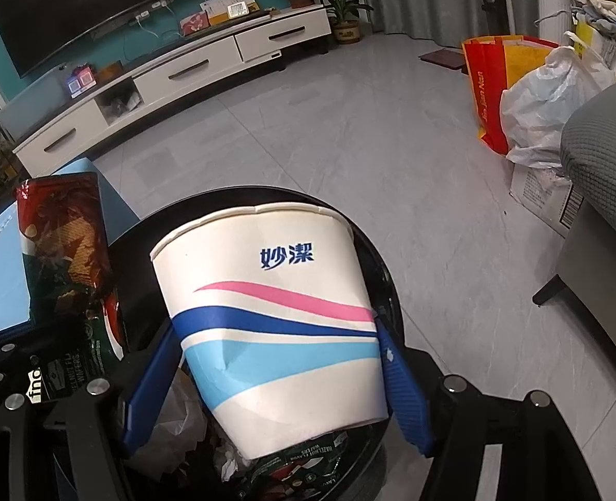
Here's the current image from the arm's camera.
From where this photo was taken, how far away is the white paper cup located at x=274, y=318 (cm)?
9.6 centimeters
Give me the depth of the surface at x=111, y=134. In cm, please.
148.0 centimeters
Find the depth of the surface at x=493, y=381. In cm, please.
46.0 centimeters
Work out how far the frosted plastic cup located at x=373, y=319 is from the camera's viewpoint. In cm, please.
I can't find the frosted plastic cup in this picture.
